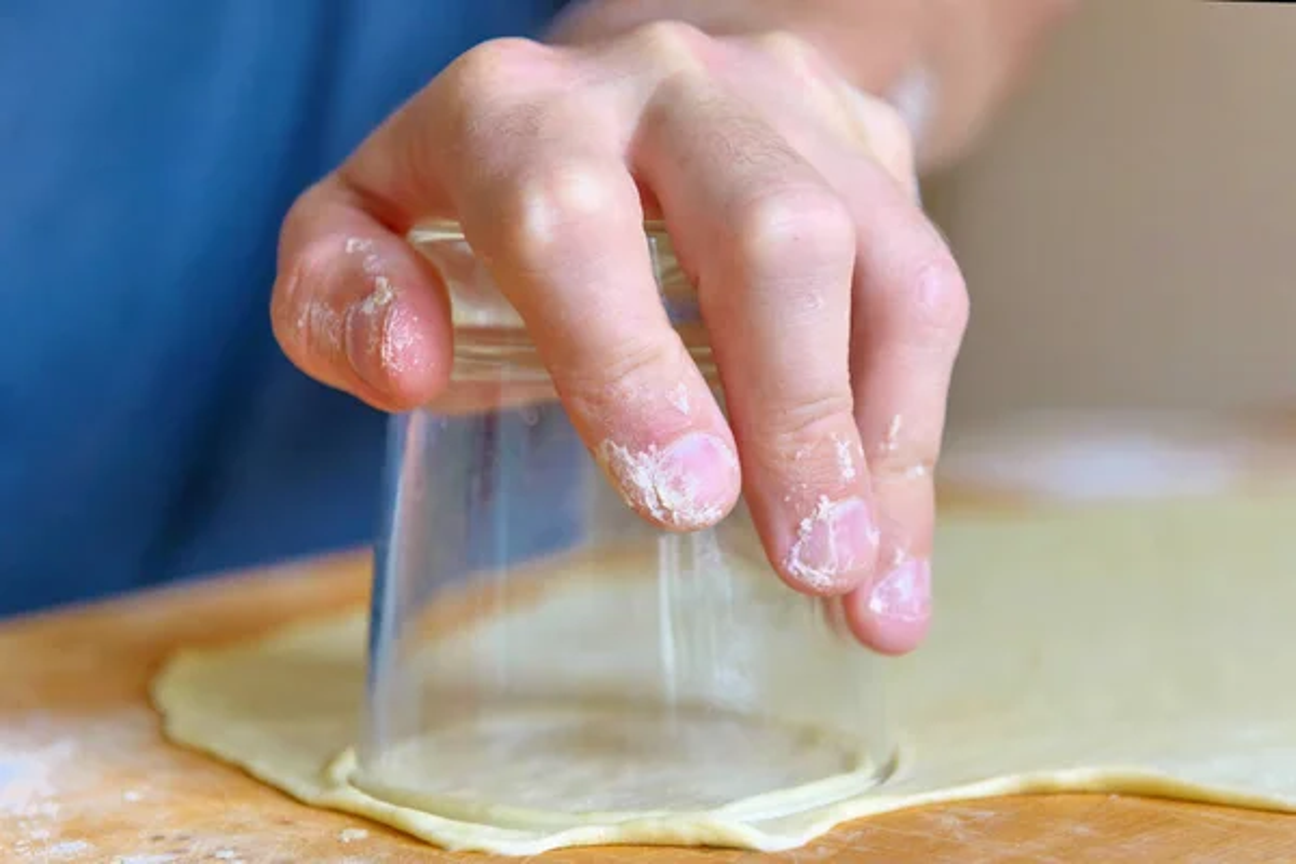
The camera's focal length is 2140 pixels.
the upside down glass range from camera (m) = 0.307
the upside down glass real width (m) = 0.073
